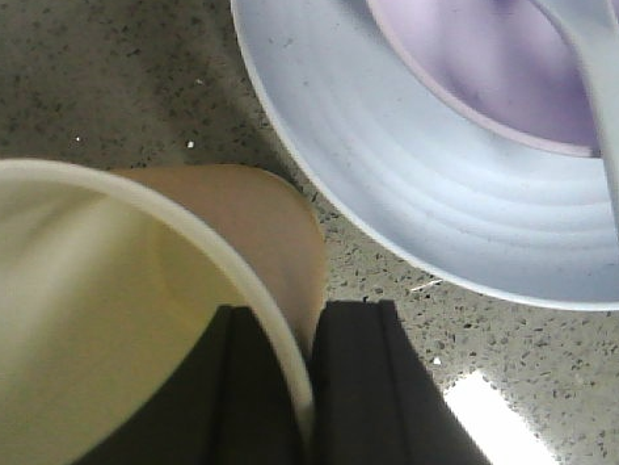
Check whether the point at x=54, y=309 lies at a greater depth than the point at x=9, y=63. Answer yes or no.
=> No
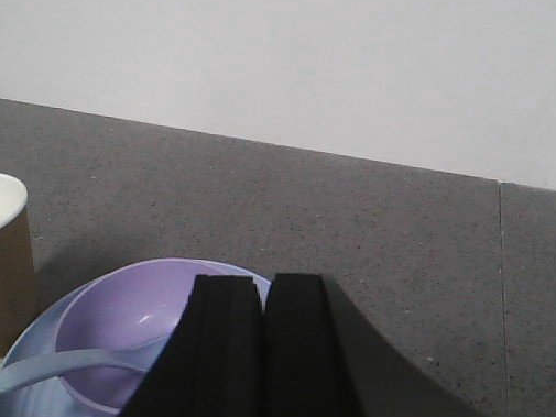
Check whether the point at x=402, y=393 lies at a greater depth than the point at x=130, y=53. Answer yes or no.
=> No
